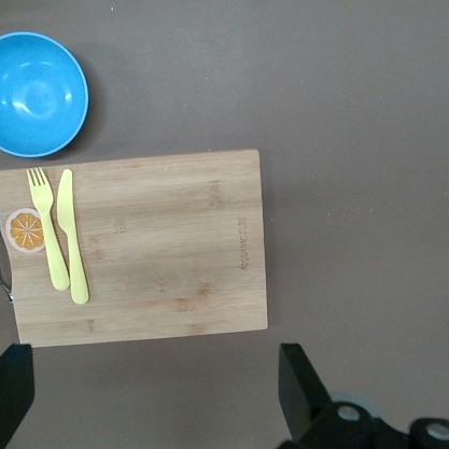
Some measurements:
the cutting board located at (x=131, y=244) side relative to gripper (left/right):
left
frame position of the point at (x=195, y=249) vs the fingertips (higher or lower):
higher
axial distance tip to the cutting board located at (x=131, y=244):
362 mm
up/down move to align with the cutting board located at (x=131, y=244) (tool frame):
down by 32 mm
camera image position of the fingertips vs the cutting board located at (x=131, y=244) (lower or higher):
lower
